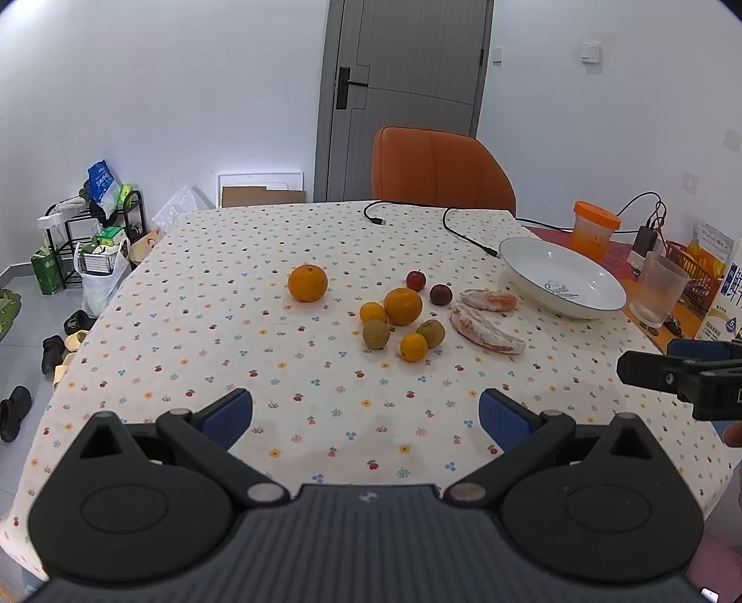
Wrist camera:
The small yellow fruit @ <413, 348> is how far from the orange-lidded jar @ <596, 225>? Roughly is fine.
Answer:
49 centimeters
In this image, is the small yellow fruit @ <413, 348> narrower than 4 centimeters? Answer yes or no.
Answer:
Yes
